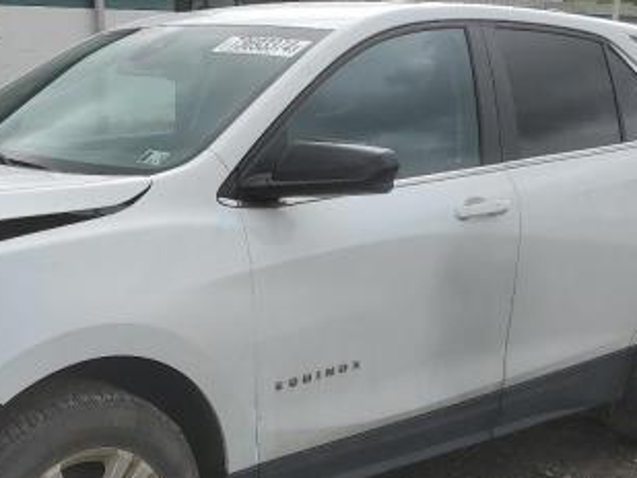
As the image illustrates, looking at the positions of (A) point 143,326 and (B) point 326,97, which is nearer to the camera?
(A) point 143,326

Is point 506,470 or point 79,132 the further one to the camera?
point 506,470

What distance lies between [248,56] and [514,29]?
1141 millimetres

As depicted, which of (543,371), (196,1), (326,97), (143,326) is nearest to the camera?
(143,326)

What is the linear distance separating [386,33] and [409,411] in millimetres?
1216

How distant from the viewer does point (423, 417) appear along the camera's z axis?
355 centimetres

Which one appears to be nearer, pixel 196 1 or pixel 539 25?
pixel 539 25

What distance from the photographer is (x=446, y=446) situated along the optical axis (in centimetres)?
368

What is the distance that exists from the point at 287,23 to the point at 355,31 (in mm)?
258

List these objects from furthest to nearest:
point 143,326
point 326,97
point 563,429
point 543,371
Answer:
point 563,429
point 543,371
point 326,97
point 143,326

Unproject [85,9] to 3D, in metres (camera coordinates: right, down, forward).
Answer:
(-3.46, -3.41, 16.14)

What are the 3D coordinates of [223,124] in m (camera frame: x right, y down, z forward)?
(-0.28, -0.33, 3.16)

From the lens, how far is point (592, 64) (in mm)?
4436

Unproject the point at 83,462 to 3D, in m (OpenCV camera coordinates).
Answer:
(-0.60, 0.58, 2.72)

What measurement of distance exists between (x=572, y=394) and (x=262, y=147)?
5.72ft

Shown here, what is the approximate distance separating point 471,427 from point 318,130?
3.87 ft

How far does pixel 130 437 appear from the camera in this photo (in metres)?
2.75

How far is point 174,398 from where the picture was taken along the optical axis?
295 centimetres

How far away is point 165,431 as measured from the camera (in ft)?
9.32

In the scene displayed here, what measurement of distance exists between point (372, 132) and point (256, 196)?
0.61 metres

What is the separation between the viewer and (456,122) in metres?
3.78

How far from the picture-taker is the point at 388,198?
3405mm

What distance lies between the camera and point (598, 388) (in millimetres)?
4333
